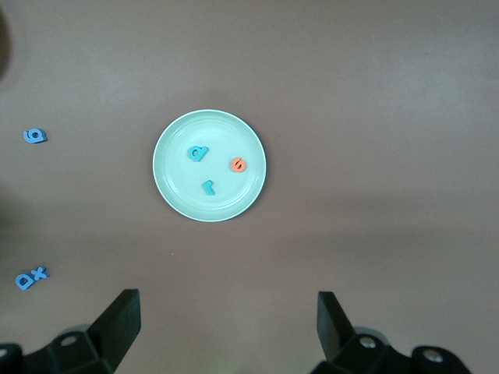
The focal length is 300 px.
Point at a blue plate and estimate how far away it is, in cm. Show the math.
Location: (203, 188)
Edges: (153, 165), (265, 165)
Apparent span = 265 - 153 = 112 px
Physical span: about 19.7 cm
Depth = focal length * physical span / apparent span = 300 * 19.7 / 112 = 52.8 cm
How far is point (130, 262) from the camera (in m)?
0.589
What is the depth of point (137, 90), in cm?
52.6
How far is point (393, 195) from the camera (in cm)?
56.6
